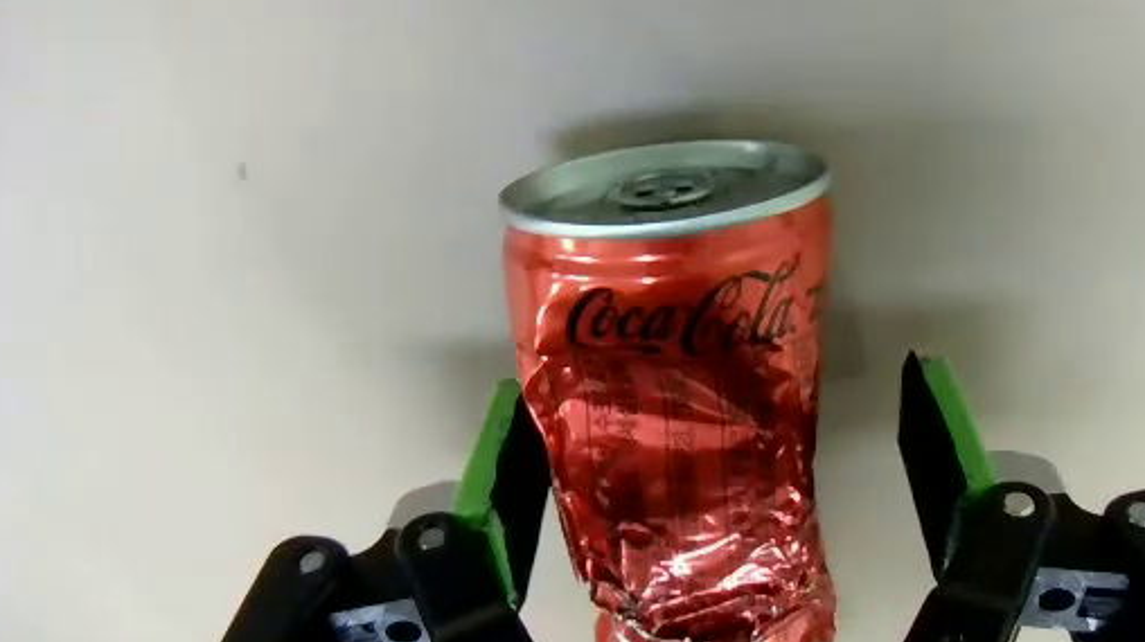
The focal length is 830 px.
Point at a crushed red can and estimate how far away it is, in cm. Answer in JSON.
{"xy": [663, 264], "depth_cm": 10.4}
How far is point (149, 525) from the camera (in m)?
0.179
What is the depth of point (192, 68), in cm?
14.7
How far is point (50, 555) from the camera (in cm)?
18.7
